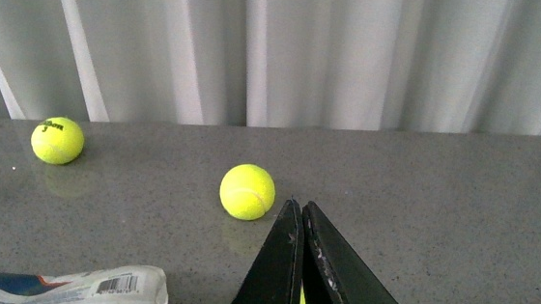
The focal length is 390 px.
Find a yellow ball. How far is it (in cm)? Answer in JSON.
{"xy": [57, 139], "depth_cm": 53.9}
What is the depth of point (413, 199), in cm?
51.7
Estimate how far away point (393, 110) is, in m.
0.689
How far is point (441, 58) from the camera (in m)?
0.629
